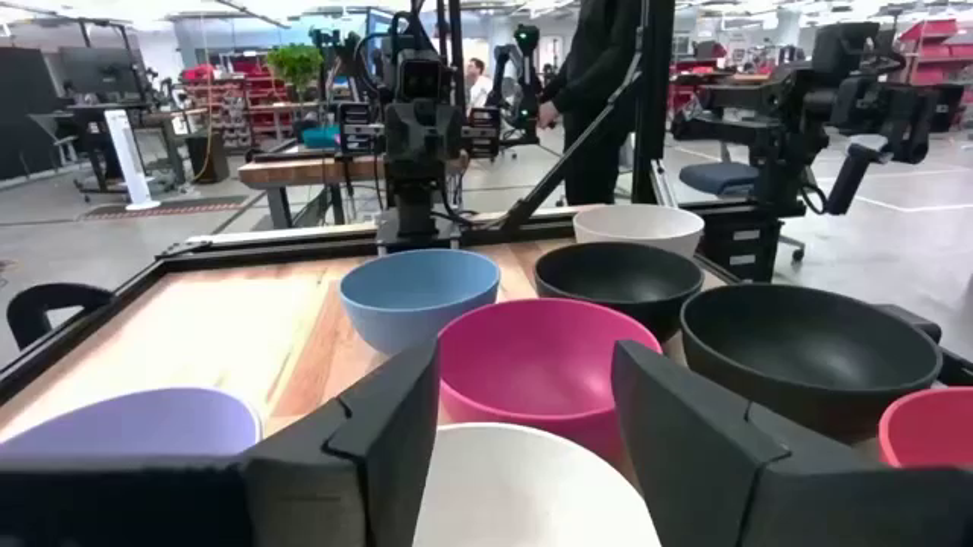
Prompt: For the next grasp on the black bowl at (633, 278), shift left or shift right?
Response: right

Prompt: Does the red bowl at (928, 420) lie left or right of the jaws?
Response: right

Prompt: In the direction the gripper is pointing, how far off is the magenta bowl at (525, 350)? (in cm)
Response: 26.4 cm

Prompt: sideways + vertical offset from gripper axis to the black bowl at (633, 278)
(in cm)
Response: 13.9 cm right, 12.2 cm down

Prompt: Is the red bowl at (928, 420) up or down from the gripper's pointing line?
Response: down

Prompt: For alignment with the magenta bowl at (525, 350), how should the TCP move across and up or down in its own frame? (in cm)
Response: 1.8 cm right, 13.9 cm down

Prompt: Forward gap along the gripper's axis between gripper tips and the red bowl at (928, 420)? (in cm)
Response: 13.0 cm

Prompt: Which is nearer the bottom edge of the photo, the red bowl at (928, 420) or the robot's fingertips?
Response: the red bowl at (928, 420)

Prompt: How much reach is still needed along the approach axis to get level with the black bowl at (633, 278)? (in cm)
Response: 38.9 cm

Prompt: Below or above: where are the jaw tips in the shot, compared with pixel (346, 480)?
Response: above

